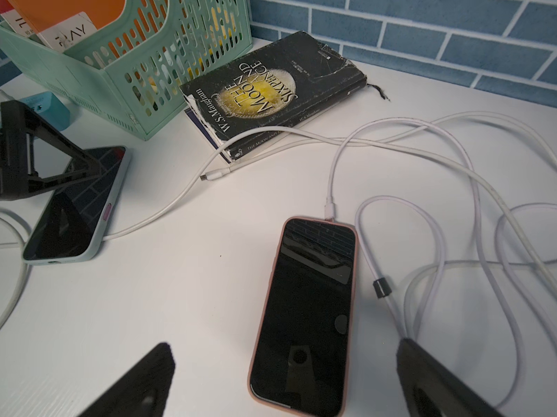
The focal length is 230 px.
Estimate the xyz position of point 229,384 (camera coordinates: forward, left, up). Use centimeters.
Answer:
(18.3, 3.9, -13.1)

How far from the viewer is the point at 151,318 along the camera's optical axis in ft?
0.695

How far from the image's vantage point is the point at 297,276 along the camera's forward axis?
0.705ft

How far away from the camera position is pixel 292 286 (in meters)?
0.211

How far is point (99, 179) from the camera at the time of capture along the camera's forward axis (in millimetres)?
291

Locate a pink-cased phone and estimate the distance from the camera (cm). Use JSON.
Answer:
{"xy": [311, 306], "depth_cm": 20.1}

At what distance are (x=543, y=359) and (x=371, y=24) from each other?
1.432 ft

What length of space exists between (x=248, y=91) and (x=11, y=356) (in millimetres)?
358

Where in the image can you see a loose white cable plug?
(213, 176)

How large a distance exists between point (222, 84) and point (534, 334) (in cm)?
41.5

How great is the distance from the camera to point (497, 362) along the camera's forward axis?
0.178 metres

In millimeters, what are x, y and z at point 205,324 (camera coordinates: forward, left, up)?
(207, 65, -97)

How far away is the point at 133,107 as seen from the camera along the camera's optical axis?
30.0 centimetres

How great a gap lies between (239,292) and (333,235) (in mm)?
105

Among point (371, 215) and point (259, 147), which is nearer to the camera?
point (371, 215)

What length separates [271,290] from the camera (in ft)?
0.690

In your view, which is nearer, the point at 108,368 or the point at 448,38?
the point at 108,368

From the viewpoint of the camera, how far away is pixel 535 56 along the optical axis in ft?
0.989

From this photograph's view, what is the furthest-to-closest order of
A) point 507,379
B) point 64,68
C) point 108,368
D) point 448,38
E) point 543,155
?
point 448,38, point 64,68, point 543,155, point 108,368, point 507,379

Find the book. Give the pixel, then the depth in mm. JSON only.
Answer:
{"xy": [274, 94], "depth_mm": 323}
